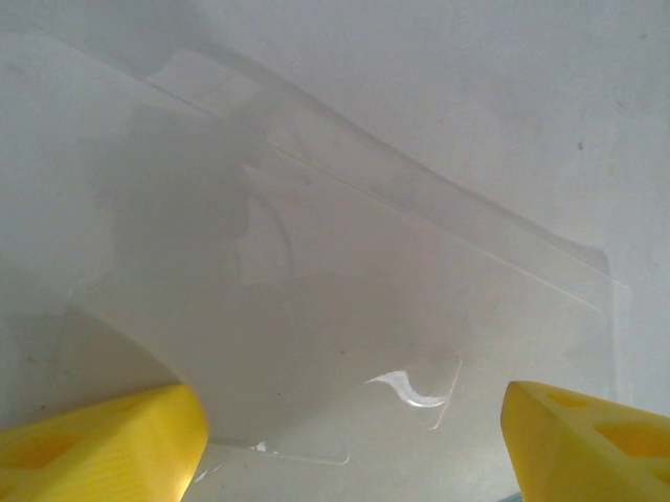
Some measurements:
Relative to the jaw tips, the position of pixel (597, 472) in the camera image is lower.
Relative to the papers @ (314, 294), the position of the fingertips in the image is lower.
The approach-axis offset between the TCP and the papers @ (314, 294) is 1 centimeter.
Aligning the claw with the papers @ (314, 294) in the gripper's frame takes 0.2 inches left and 0.9 inches up.
